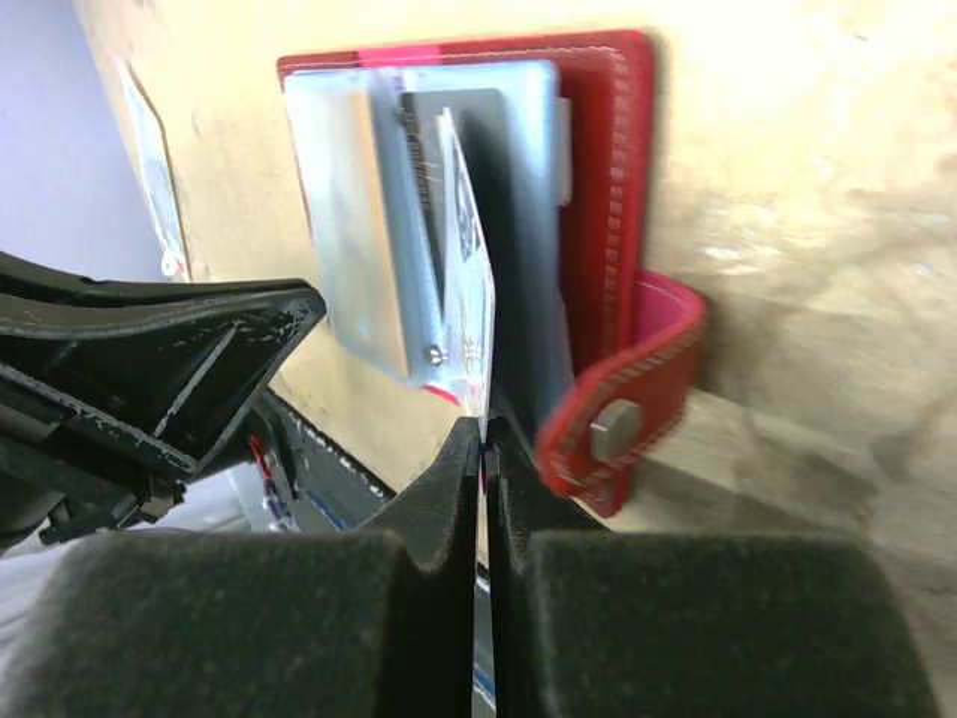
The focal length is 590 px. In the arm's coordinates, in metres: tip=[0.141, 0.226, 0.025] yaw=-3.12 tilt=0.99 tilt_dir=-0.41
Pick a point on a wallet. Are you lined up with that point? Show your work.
Wallet: at (636, 320)
Where the gripper would land, going straight down: (537, 406)
Offset right in the image ≈ 0.031 m
Offset up in the image ≈ 0.038 m
Image right, in the arm's axes = (cos(yaw), sin(yaw)) = (cos(-3.12), sin(-3.12)) = (-1.000, -0.022)
Image up, in the arm's axes = (-sin(yaw), cos(yaw)) = (0.022, -1.000)
Move = offset right × image right + offset up × image up = 0.031 × (-1.000, -0.022) + 0.038 × (0.022, -1.000) = (-0.030, -0.039) m
Target = tip + move = (0.141, 0.226) + (-0.030, -0.039) = (0.111, 0.187) m
Length of the move = √((-0.030)² + (-0.039)²) = 0.049 m
Lined up (within 0.02 m)? 0.049 ≥ 0.02, so no
